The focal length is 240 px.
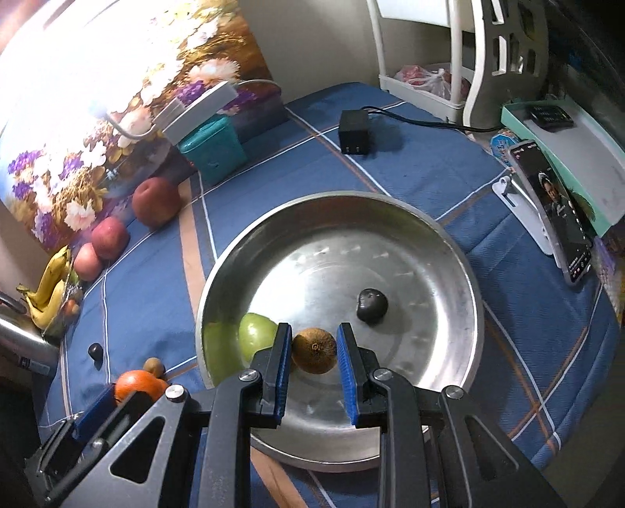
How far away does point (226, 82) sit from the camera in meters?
0.235

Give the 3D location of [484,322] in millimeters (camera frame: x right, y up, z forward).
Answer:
(125, -39, 137)

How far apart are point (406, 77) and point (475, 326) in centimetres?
51.1

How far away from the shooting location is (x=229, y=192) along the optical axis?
30.7 cm

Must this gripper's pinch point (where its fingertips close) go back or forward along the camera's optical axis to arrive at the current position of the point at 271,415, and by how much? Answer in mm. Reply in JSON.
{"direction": "back", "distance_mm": 64}

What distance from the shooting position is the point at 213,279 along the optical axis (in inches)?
8.22

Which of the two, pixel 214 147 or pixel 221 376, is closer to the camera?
pixel 221 376

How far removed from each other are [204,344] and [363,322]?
13.8 centimetres

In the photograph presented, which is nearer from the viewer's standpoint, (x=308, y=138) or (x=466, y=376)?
(x=466, y=376)

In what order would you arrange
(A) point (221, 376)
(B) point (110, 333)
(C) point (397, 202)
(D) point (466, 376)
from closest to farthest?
(D) point (466, 376) → (A) point (221, 376) → (C) point (397, 202) → (B) point (110, 333)

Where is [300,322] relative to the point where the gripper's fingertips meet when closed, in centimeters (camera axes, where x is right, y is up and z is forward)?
(-1.1, -1.1, 7.8)

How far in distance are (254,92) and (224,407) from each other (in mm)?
425

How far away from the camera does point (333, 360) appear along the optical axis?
12.0 centimetres

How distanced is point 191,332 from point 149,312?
0.085m

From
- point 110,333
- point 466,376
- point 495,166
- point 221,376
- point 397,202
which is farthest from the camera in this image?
point 110,333

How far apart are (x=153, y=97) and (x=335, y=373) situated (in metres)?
0.448

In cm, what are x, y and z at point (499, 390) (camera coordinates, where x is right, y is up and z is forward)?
(15.7, -10.1, 13.4)

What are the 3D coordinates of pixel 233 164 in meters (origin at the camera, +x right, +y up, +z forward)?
(-0.117, 0.156, 0.321)

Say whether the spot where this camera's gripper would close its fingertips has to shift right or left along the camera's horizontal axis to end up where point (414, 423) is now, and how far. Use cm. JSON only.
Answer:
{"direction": "right", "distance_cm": 2.8}

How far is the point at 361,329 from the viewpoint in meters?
0.192

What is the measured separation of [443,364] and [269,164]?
12.58 inches

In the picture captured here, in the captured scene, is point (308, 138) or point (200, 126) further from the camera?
point (308, 138)

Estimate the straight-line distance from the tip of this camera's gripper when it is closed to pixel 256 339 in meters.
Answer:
0.064

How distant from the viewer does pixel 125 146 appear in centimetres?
27.0

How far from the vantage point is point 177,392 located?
0.208 feet

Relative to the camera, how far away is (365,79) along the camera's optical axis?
0.424 m

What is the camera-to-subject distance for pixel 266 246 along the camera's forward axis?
0.766 ft
